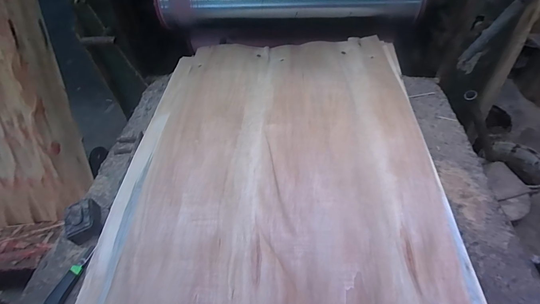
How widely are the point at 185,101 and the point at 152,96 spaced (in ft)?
1.016

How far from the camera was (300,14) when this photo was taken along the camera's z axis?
1.189 m

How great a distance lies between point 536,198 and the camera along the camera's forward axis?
168.1cm

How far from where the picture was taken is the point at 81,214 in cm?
76.0

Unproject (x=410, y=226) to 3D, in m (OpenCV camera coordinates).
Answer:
(0.323, 0.170, 0.643)

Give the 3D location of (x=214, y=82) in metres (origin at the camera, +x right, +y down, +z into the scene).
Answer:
(-0.202, -0.252, 1.017)

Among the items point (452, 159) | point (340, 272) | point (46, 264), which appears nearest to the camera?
point (340, 272)

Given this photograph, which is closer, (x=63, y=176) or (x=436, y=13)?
(x=436, y=13)

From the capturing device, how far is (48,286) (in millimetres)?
685

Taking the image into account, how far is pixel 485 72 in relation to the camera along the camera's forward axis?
1.136 m

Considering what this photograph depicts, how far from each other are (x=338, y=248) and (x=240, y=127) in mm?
450

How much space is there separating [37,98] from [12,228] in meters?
0.692

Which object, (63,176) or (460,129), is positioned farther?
(63,176)

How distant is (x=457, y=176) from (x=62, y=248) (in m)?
1.145

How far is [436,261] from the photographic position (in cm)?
60.4

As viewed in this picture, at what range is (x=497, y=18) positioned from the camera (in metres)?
0.923

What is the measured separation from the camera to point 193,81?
1049 millimetres

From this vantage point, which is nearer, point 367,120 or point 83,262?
point 83,262

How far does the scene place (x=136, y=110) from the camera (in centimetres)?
112.8

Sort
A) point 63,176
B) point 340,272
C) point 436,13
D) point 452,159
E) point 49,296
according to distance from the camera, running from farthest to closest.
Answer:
point 63,176
point 436,13
point 452,159
point 49,296
point 340,272

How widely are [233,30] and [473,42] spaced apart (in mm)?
1023

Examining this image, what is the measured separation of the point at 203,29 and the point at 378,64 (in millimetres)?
838

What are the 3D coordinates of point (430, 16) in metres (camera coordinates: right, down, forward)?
(0.748, -0.631, 1.309)
